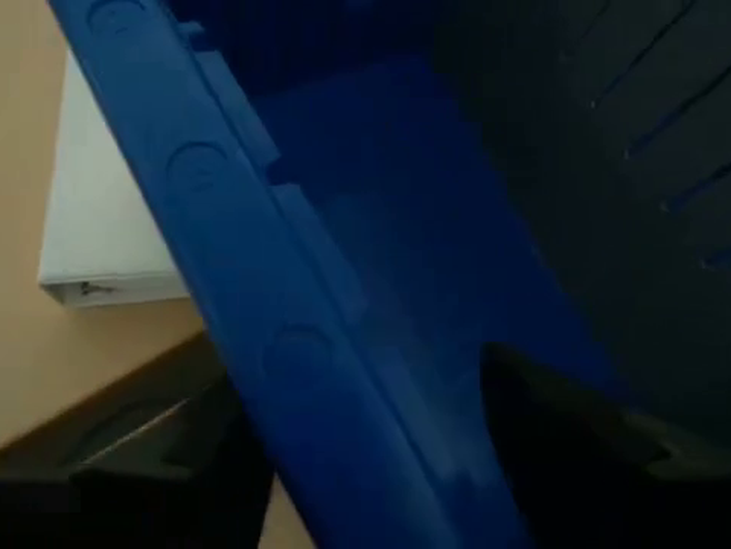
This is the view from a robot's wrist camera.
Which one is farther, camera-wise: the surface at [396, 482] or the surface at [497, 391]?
Between the surface at [396, 482] and the surface at [497, 391], the more distant from the lens is the surface at [497, 391].
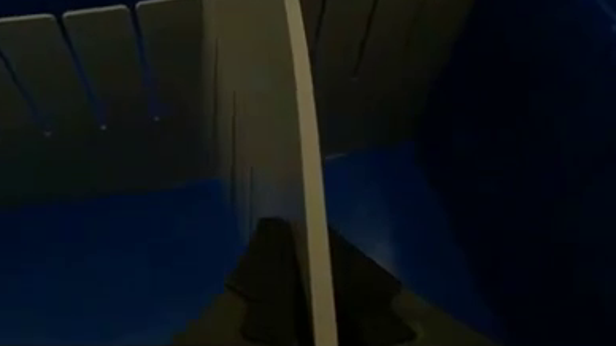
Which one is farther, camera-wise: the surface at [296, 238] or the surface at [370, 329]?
Between the surface at [296, 238] and the surface at [370, 329], the more distant from the lens is the surface at [296, 238].
